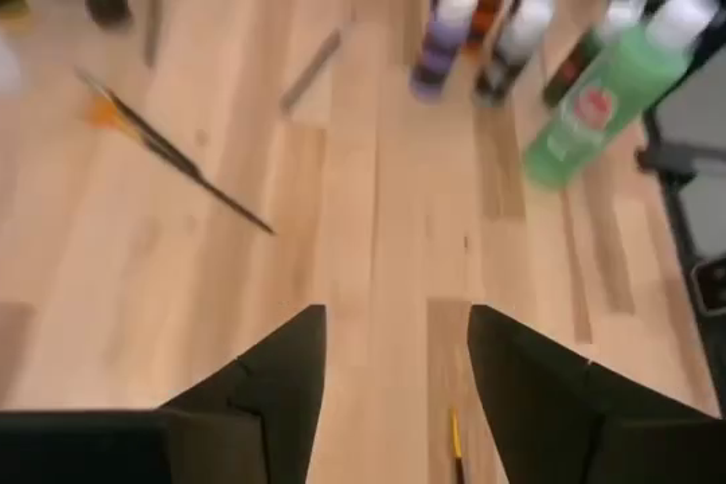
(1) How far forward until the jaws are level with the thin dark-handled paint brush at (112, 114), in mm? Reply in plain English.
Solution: The axial distance from the jaws to the thin dark-handled paint brush at (112, 114) is 268 millimeters.
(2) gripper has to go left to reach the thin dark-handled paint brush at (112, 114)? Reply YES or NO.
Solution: YES
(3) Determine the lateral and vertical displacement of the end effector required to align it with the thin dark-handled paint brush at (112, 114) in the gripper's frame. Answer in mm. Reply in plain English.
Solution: Aligning the claw with the thin dark-handled paint brush at (112, 114) in the gripper's frame takes 217 millimeters left and 36 millimeters up.
